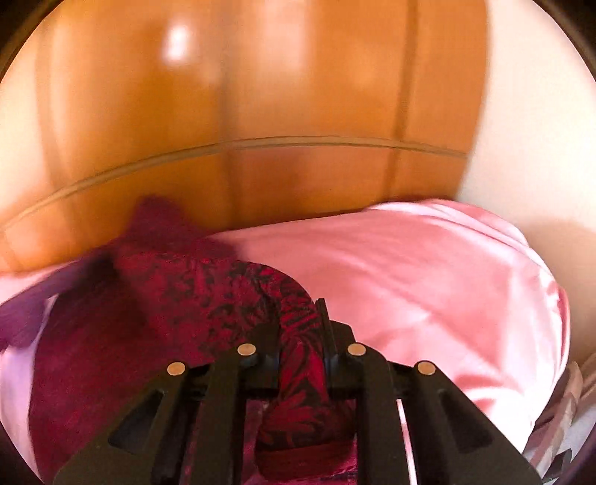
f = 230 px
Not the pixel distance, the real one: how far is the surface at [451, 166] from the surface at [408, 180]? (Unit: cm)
about 18.8 centimeters
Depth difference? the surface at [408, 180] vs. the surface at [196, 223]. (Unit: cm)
about 9.6 centimeters
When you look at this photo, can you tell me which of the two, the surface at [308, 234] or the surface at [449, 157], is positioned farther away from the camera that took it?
the surface at [449, 157]
